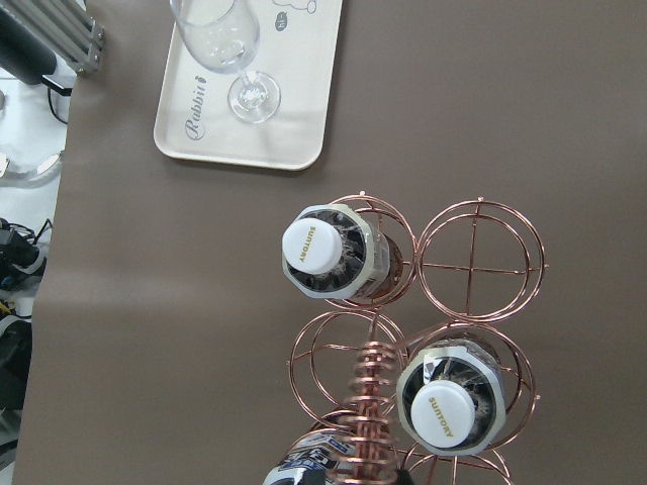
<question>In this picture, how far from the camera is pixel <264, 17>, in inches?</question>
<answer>approx. 24.8 in</answer>
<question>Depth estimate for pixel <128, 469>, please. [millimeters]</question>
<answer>approx. 555 mm</answer>
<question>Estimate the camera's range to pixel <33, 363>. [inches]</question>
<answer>approx. 23.0 in</answer>
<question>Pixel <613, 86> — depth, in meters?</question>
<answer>approx. 0.578 m</answer>
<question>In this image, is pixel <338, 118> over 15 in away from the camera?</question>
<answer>yes</answer>
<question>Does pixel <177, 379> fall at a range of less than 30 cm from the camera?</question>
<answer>no</answer>
